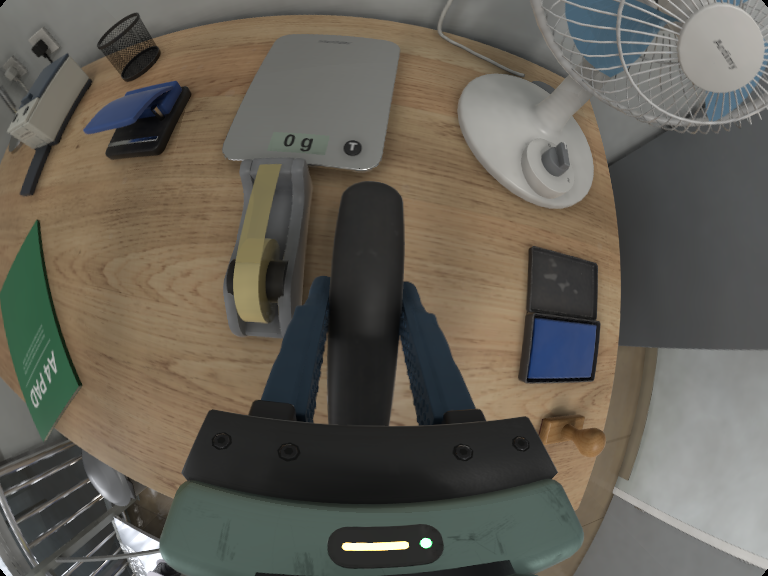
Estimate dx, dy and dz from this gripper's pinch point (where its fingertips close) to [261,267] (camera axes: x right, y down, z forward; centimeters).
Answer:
(-7.3, -1.6, 1.8)

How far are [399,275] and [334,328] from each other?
40 mm

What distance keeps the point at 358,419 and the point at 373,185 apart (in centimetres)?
12.0

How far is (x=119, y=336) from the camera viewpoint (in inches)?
8.76

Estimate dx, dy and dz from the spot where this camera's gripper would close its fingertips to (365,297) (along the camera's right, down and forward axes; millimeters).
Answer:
(3, 2, -36)

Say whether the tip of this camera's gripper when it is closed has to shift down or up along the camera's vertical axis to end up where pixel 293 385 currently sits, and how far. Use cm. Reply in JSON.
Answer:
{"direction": "down", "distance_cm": 2.7}

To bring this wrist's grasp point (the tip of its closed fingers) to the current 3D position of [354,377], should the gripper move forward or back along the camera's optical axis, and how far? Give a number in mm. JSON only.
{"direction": "back", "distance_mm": 34}

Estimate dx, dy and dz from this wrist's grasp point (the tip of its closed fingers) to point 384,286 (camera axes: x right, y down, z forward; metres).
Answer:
(0.012, -0.003, -0.034)

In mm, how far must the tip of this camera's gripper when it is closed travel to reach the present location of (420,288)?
108

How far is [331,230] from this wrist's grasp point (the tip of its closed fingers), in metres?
0.12

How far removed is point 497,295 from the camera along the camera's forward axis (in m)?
0.28

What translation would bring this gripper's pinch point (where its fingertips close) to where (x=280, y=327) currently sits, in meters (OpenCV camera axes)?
(-0.070, 0.029, 0.046)

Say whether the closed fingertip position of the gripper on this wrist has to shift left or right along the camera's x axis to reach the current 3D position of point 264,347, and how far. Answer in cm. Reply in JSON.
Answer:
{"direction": "left", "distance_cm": 9.8}

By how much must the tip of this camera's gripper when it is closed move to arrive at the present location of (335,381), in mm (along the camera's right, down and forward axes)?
(-12, 44, -34)

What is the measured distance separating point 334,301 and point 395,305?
2.9 centimetres

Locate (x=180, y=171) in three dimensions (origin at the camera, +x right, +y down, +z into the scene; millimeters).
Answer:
(-231, -132, 250)

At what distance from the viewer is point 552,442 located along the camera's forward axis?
0.815ft

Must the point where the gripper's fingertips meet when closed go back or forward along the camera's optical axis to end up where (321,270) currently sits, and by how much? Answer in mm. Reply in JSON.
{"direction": "forward", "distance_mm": 90}

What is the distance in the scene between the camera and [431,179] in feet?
0.92

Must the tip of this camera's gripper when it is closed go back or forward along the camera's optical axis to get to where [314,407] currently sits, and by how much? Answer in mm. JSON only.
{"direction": "back", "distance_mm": 81}
